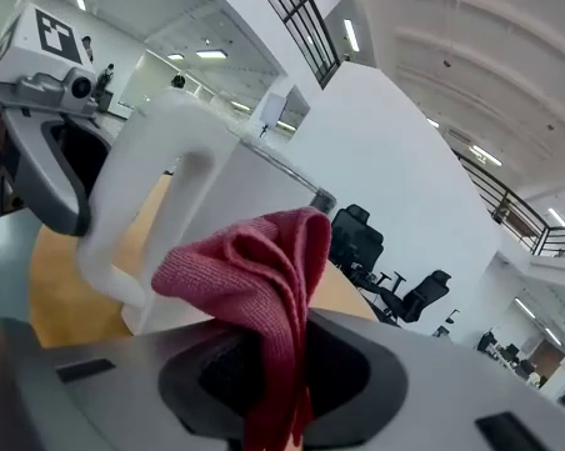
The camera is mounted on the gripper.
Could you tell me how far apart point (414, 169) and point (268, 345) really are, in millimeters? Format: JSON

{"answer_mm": 3324}

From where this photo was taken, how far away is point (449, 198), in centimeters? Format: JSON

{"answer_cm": 228.6}

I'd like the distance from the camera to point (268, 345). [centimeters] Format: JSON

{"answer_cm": 9.8}

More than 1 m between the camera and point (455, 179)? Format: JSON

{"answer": true}

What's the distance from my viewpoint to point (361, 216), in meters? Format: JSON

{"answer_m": 2.429}

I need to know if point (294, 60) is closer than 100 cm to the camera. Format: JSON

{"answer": false}

